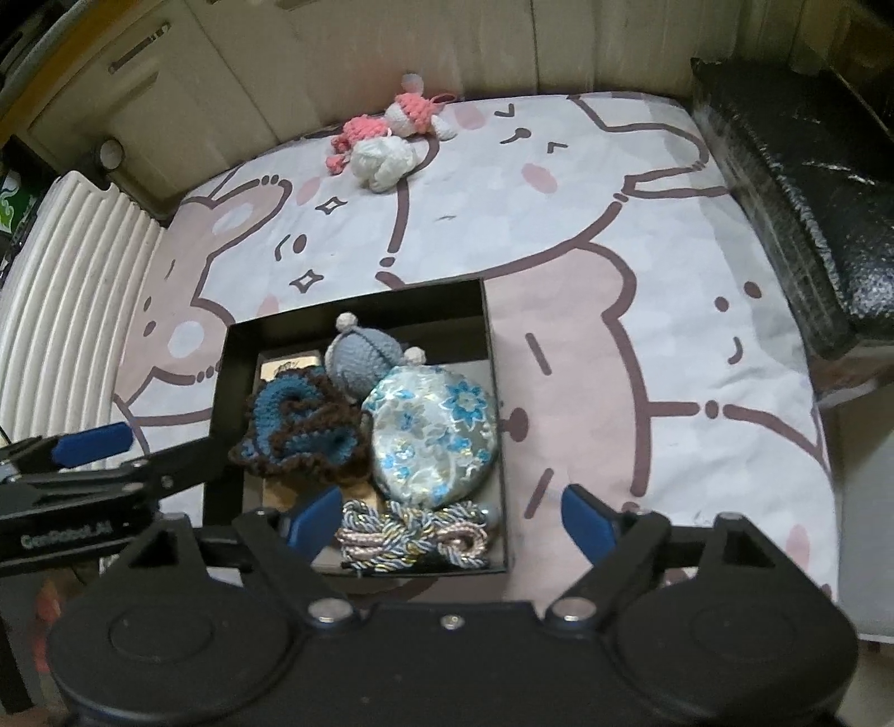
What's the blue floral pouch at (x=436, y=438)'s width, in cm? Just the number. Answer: 7.9
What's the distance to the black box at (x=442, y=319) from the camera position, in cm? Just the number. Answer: 29.4
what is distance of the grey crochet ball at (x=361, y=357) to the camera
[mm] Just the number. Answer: 266
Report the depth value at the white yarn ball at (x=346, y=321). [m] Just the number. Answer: 0.272
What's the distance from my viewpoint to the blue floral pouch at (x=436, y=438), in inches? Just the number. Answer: 10.0
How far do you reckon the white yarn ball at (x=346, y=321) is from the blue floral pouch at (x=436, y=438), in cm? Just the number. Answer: 9.9
